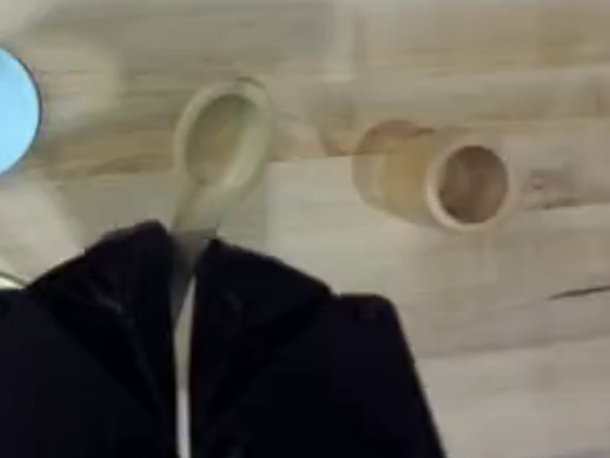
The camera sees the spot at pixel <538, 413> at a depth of 550 millimetres.
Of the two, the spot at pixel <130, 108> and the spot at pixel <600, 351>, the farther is the spot at pixel <600, 351>.
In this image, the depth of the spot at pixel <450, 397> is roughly 527 millimetres.
